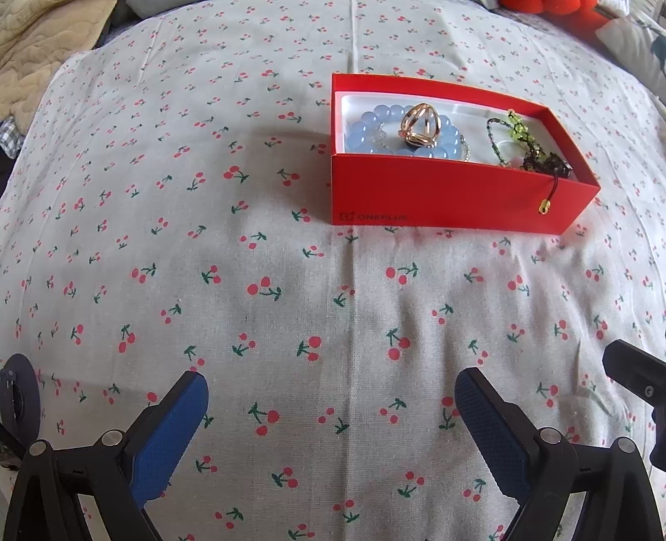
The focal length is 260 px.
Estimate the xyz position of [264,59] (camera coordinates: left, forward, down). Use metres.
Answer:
(0.079, 0.276, -0.253)

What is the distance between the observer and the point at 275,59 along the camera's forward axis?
27.4 centimetres

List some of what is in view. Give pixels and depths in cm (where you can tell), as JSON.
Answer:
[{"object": "cherry-print bedsheet", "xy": [266, 258], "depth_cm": 17.2}, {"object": "green bead strand", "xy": [516, 131]}, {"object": "blue bead bracelet", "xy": [366, 133]}, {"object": "gold ring", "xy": [421, 124]}, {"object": "red box", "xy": [450, 192], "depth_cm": 15.8}]

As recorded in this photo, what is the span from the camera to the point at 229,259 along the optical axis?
172 millimetres

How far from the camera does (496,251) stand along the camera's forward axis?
17.9cm

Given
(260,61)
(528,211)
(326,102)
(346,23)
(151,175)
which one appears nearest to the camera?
(528,211)

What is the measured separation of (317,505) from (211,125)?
0.934ft

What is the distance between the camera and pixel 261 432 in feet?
0.433

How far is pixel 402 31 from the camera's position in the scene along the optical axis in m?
0.297

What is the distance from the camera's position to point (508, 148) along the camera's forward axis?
17.7 centimetres

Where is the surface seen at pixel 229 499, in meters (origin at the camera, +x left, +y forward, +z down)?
(0.051, 0.114, 0.108)

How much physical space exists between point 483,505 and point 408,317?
0.113 m

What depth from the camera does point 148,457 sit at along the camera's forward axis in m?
0.061

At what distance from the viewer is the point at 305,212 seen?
18.9 centimetres

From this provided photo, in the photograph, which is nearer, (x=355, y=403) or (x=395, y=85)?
(x=355, y=403)

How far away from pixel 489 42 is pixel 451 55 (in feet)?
0.336

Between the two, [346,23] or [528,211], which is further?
[346,23]

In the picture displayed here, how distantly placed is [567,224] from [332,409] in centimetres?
20.7
